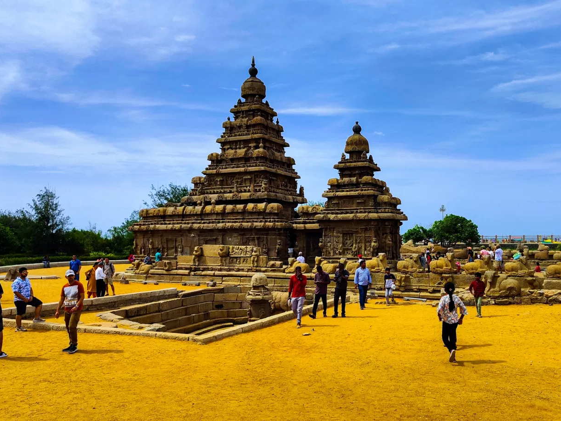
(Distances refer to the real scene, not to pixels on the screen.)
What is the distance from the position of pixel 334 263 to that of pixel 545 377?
17.0m

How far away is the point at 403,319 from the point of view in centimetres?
1283

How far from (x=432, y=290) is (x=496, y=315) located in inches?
224

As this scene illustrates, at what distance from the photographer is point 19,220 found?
4588 centimetres

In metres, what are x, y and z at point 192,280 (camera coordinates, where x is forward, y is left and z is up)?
(25.03, 4.55, -3.62)

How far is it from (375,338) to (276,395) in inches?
163

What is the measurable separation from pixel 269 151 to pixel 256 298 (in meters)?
16.9

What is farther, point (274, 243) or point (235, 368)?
point (274, 243)

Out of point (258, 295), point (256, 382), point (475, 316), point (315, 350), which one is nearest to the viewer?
point (256, 382)

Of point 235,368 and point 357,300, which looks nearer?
point 235,368

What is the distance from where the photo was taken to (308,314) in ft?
45.5

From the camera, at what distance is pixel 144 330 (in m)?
11.1

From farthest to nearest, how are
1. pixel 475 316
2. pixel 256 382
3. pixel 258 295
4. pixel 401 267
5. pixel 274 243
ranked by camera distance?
pixel 274 243 → pixel 401 267 → pixel 258 295 → pixel 475 316 → pixel 256 382

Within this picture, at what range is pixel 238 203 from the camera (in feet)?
99.3

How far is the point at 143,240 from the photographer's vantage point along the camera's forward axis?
31.4 m

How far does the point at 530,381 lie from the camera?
7.24 metres

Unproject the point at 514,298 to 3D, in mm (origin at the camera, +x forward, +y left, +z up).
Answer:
(14583, -7045, -2653)

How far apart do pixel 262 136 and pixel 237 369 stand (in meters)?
24.7

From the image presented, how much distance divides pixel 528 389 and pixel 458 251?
29223 millimetres

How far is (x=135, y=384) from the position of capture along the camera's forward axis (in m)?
7.19

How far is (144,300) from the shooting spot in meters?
17.1

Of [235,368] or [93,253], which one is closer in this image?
[235,368]

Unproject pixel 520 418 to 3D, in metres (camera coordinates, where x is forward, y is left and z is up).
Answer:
(5.90, -2.92, -2.54)
